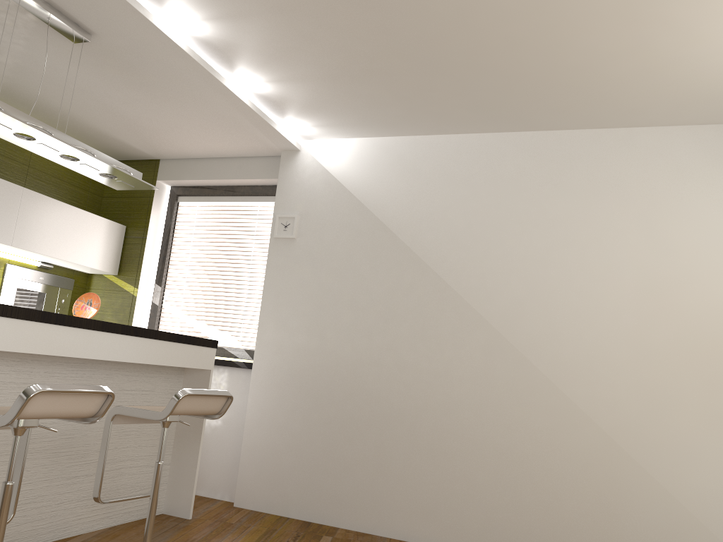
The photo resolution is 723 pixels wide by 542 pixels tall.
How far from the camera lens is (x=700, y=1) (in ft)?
8.94

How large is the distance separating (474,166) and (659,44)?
1.48 meters

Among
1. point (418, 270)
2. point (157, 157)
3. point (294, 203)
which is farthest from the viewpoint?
point (157, 157)

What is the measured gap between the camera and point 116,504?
3.63 metres

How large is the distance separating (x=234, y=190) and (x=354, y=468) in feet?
8.22

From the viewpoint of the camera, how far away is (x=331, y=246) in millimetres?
4585

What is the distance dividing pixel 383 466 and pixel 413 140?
7.49 feet

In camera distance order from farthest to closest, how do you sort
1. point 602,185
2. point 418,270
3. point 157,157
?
point 157,157, point 418,270, point 602,185

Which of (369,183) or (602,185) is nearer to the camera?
(602,185)

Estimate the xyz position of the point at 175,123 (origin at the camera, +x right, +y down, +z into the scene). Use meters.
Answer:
(-1.35, -1.08, 4.56)

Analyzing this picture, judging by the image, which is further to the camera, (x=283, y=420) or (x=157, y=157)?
(x=157, y=157)

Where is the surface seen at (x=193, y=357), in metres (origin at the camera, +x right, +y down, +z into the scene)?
(-1.05, 0.54, 3.92)

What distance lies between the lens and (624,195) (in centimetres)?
395

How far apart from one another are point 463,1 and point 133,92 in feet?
7.59

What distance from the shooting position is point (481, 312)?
4.11 metres

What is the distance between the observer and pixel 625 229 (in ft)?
12.8

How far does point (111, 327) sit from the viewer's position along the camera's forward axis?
3.24 m

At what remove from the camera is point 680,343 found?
145 inches

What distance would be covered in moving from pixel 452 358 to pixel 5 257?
11.1 ft

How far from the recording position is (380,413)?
4.21m

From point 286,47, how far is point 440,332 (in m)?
2.03

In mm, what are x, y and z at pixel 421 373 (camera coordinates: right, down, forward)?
(402, 684, 4171)

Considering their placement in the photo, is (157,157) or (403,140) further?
(157,157)
